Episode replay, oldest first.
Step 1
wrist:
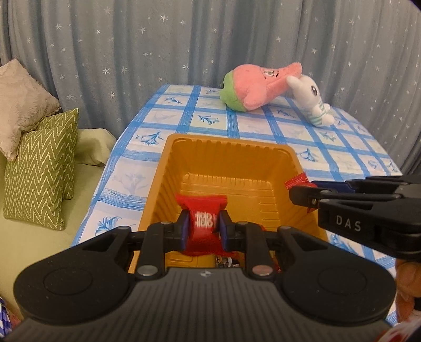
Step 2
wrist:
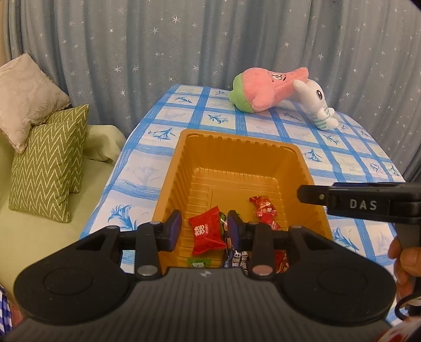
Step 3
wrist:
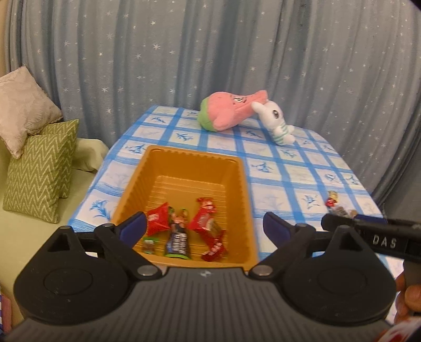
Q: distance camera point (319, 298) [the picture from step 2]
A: 0.041 metres.
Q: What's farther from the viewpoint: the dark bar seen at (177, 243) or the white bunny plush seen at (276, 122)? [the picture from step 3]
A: The white bunny plush.
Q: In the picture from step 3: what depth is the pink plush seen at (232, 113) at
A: 0.613 metres.
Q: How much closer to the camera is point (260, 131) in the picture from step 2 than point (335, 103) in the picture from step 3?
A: 0.332 metres.
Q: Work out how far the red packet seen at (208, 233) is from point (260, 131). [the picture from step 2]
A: 0.341 metres.
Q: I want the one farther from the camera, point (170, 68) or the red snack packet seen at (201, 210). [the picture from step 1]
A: Point (170, 68).
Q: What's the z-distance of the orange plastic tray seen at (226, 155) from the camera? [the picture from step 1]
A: 0.325 metres.
